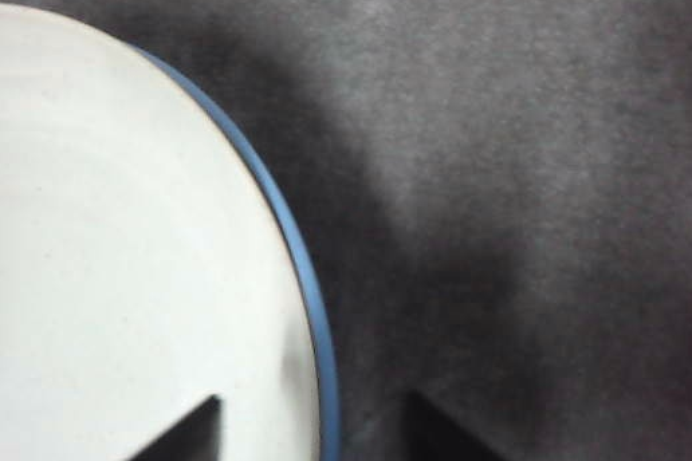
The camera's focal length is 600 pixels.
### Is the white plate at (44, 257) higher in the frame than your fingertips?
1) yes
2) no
1

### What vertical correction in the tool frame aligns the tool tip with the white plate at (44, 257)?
1.2 cm up

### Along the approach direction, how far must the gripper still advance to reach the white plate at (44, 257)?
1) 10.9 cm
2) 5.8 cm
2

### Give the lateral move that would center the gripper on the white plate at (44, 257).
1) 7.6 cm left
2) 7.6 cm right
1

